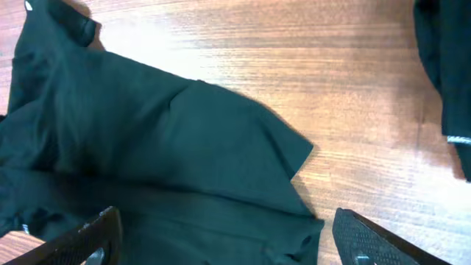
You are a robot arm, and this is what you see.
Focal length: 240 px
Relative to the end effector, the black T-shirt at column 133, row 138 falls on the left.
The along-axis distance from the fingertips to the black T-shirt at column 133, row 138 works out to 0.213 m.
